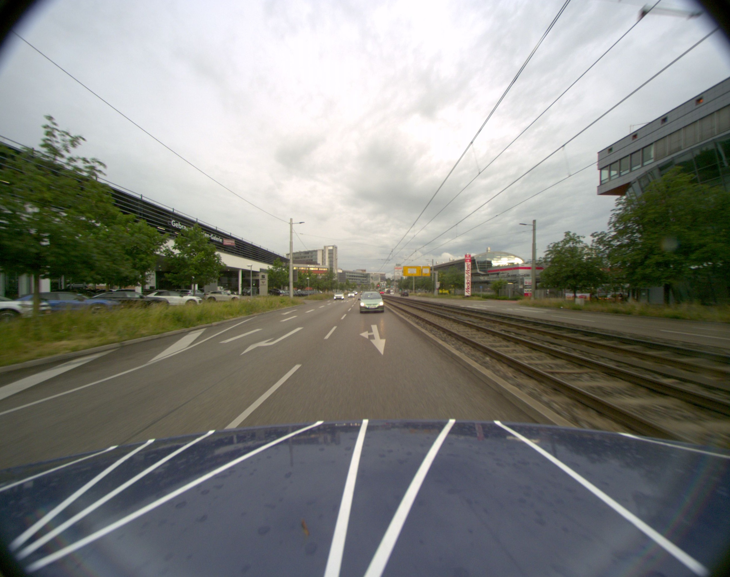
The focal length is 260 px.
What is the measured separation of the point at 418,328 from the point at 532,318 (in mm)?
9781

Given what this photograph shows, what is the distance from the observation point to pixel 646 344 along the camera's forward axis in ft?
25.0

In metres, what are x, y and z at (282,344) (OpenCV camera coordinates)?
(-2.83, 1.76, 8.60)

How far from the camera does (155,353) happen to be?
25.3ft

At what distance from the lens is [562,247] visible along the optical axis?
2963 centimetres

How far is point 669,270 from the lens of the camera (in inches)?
703

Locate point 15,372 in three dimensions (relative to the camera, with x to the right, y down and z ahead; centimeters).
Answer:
(-792, 182, 578)

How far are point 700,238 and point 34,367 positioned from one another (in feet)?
107

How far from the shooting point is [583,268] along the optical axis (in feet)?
82.9

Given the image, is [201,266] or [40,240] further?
[201,266]

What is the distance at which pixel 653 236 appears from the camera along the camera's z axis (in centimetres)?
1845

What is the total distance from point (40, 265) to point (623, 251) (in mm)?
33140

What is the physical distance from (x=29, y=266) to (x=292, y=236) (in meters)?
27.2

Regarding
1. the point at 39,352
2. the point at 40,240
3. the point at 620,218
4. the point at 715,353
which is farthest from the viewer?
the point at 620,218

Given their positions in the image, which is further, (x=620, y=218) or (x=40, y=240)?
(x=620, y=218)

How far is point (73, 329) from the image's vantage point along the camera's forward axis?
880cm

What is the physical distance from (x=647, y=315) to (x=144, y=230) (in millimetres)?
35798

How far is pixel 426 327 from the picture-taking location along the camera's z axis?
11.5m

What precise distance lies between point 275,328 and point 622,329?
15898mm

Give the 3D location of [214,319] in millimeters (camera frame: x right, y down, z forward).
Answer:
(-8436, 1563, 14234)

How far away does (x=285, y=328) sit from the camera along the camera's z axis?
40.0 ft

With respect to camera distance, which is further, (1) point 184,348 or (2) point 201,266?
(2) point 201,266

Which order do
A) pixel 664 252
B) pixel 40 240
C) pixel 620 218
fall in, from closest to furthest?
pixel 40 240, pixel 664 252, pixel 620 218
